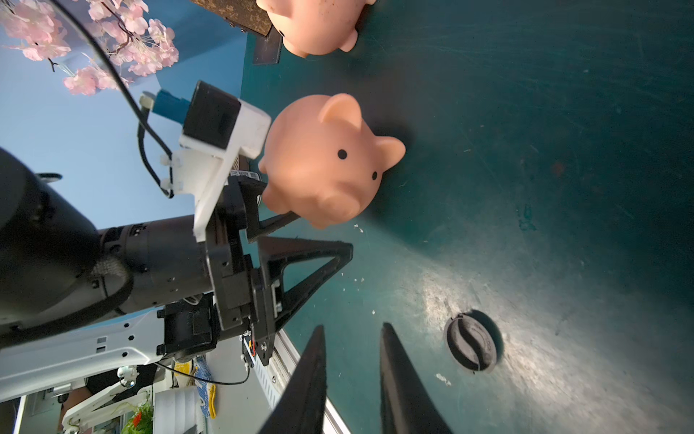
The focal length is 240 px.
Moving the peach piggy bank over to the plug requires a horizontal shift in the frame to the right.
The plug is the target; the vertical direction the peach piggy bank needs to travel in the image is down.
